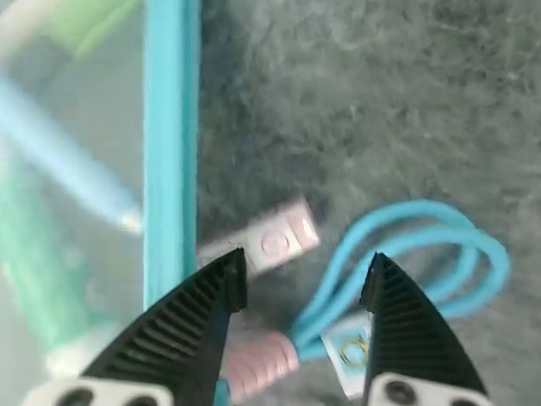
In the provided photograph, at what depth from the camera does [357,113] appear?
0.142 m

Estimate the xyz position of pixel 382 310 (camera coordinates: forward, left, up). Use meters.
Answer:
(0.102, -0.029, -0.028)

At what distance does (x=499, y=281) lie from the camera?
14.9 cm

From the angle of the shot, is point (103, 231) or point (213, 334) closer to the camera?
point (213, 334)

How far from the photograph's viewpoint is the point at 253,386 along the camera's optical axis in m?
0.154

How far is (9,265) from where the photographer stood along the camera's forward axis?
17.1cm

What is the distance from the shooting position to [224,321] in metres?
0.113

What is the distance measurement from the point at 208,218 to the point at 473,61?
0.372 feet

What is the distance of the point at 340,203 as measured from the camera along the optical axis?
0.150 meters

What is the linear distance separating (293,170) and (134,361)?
8.9 cm

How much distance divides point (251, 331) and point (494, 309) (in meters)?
0.098

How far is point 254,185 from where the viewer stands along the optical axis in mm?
153

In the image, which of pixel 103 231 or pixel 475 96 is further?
pixel 103 231

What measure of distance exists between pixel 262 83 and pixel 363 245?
7.3 centimetres

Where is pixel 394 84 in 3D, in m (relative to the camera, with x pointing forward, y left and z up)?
(0.138, -0.045, 0.042)

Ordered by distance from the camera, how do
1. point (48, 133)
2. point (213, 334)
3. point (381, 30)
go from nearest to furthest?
point (213, 334), point (381, 30), point (48, 133)

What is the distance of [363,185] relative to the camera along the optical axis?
5.81 inches
